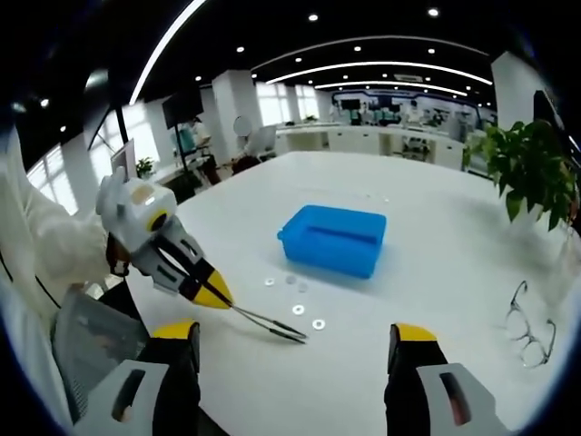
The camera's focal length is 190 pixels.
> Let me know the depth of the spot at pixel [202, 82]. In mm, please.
Approx. 3189 millimeters.
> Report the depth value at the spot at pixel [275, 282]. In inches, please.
Approx. 11.8 inches.
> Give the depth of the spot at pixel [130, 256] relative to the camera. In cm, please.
Approx. 14.8 centimeters.
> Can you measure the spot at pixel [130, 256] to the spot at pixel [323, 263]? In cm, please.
Approx. 27.3 centimeters.
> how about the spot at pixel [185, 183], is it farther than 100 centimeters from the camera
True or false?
True.
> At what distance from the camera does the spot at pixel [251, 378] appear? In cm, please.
Approx. 17.4 centimeters.
